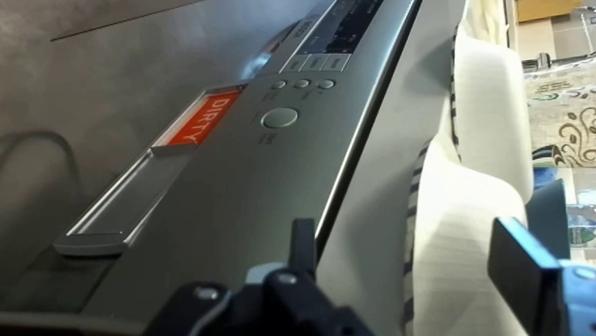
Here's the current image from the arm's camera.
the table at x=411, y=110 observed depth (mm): 281
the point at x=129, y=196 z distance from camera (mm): 284
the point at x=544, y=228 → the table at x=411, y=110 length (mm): 374
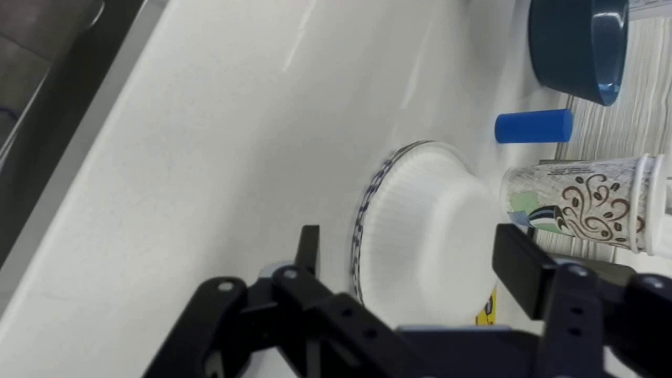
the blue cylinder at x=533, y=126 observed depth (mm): 352
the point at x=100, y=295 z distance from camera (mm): 146
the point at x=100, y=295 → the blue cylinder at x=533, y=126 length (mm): 352
